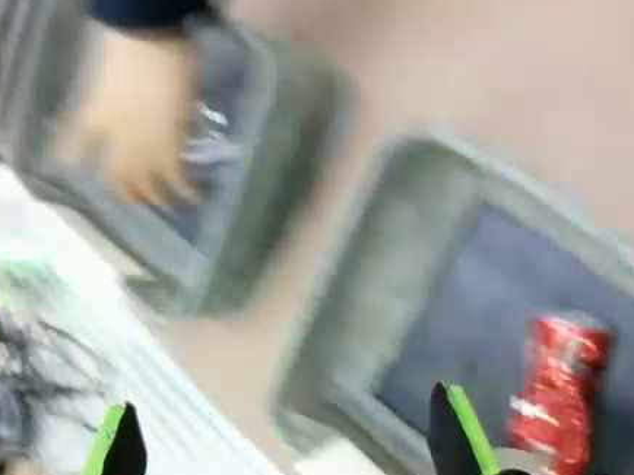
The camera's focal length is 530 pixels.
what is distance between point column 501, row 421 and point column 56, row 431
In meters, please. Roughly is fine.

0.78m

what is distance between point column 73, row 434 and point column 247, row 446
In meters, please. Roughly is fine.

0.37m

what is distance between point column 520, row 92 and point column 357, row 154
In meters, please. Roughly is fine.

0.13m

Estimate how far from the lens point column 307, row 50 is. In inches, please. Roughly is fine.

17in

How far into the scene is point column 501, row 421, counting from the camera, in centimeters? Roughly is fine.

34cm

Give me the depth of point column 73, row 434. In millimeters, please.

785mm

